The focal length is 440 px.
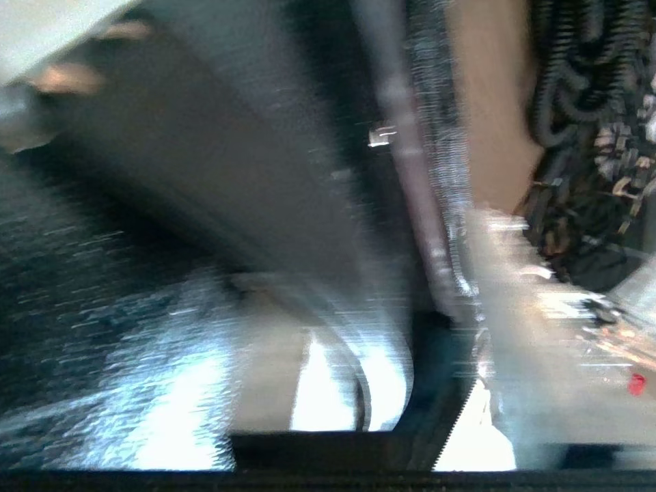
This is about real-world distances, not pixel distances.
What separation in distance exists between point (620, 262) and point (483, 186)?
421 mm

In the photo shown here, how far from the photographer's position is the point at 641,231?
2.446 feet

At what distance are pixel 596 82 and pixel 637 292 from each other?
0.29 m

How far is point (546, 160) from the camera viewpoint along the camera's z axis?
1.816 feet

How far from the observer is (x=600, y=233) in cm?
73.8

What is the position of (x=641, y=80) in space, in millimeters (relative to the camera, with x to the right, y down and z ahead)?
(430, -228, 564)

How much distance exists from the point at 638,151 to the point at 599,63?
22.6cm

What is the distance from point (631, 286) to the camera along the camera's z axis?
56.9 cm

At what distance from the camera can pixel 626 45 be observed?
45.0 centimetres

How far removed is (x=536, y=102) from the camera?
460 millimetres

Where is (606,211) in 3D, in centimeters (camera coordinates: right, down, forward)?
(47.7, -5.9, 71.0)

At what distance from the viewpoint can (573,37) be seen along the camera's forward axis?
1.334 feet

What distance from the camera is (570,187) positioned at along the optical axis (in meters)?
0.65

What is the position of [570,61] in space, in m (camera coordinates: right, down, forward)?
(0.256, -0.194, 0.441)

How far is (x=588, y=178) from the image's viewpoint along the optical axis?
2.133 ft

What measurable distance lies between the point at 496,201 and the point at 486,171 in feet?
0.20
